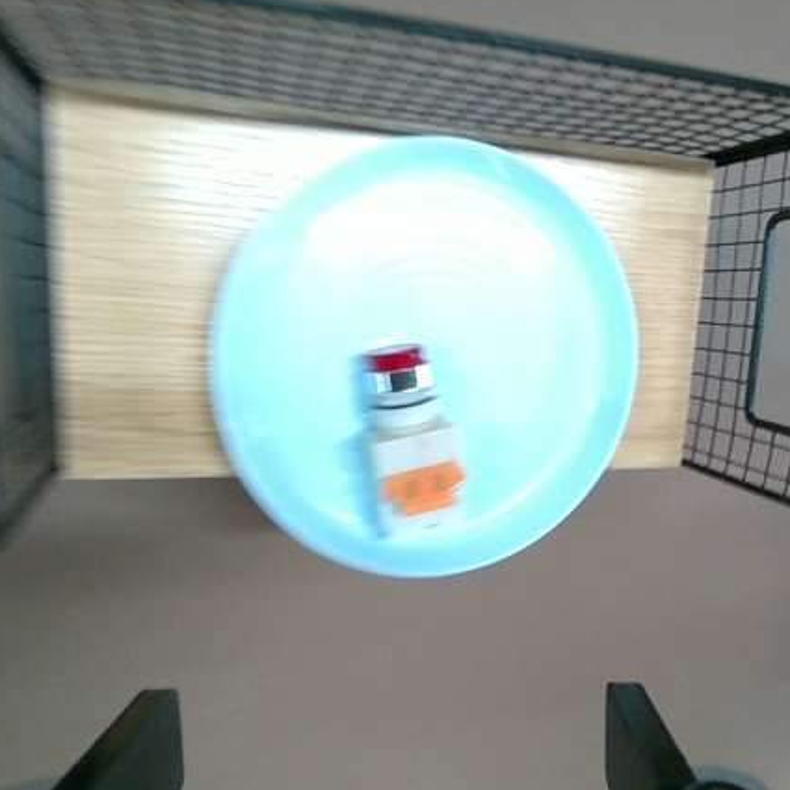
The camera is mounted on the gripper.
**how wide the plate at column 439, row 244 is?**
About 18.3 centimeters.

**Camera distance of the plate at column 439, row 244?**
About 30.6 centimeters.

